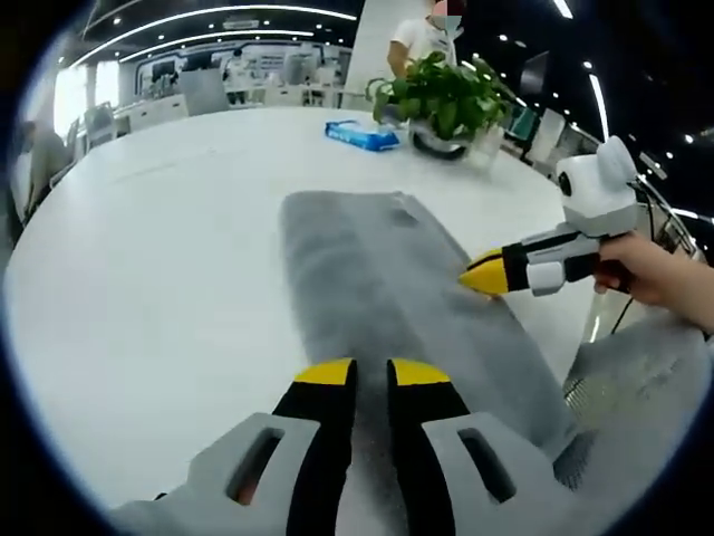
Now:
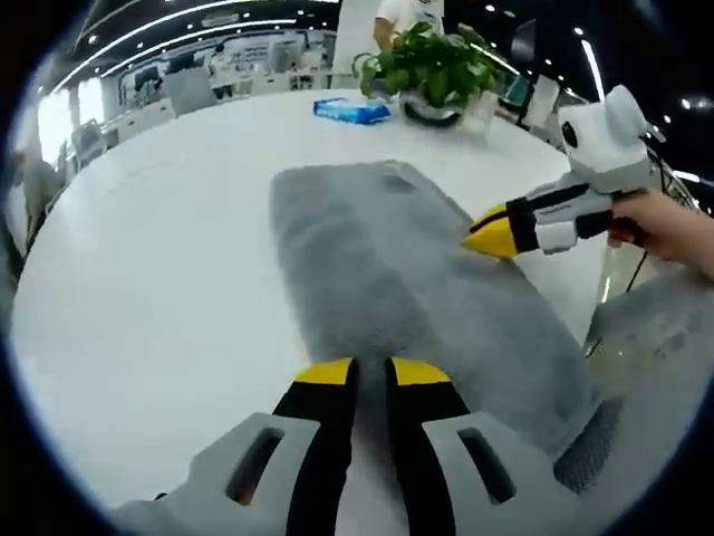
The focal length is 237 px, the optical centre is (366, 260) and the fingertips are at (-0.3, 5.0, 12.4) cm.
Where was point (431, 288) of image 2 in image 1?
[428, 320]
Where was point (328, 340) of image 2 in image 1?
[330, 353]
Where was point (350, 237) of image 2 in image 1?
[357, 265]
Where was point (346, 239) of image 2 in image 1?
[353, 267]
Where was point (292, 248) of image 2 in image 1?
[304, 267]
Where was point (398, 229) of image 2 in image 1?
[401, 262]
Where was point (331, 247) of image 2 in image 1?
[339, 271]
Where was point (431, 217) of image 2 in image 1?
[432, 253]
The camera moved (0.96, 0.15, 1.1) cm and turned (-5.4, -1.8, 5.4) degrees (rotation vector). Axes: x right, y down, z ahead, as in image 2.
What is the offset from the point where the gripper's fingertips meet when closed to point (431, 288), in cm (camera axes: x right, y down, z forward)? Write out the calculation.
Match in image 1: (428, 320)
Lens distortion: small
Without the rotation = (428, 320) rotated by (5.4, 1.8, -5.4) degrees = (439, 291)
Shift in x = 439 - 431 = 8 px, too small to triangulate
Estimated depth ≈ 15.8 cm
Right of the camera ≈ 4.5 cm
Down from the camera ≈ 1.9 cm
From the fingertips = (right, down, depth) - fingertips = (4.5, 1.9, 15.8) - (-0.3, 5.0, 12.4) = (4.8, -3.1, 3.4) cm
Between the fingers? no
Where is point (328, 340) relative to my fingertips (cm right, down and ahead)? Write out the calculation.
Match in image 1: (330, 353)
Lens distortion: small
Without the rotation = (330, 353) rotated by (5.4, 1.8, -5.4) degrees = (346, 330)
Shift in x = 346 - 328 = 18 px
Pixels from centre = 346 - 366 = -20 px
Depth = (focal length * move right - pixels from centre * move ahead) / shift = (237 * 0.96 - (-20) * 1.1) / 18 = (227.52 - (-22)) / 18 = 249.52 / 18 = 13.9 cm
Right of the camera ≈ -2.3 cm
Down from the camera ≈ 4.9 cm
From the fingertips = (right, down, depth) - fingertips = (-2.3, 4.9, 13.9) - (-0.3, 5.0, 12.4) = (-2.0, -0.1, 1.5) cm
Between the fingers? maybe
